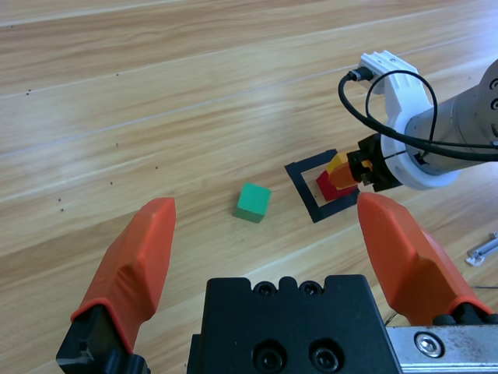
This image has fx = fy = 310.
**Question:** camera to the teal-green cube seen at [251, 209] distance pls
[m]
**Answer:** 0.417

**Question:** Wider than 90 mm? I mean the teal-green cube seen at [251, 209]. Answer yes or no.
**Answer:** no

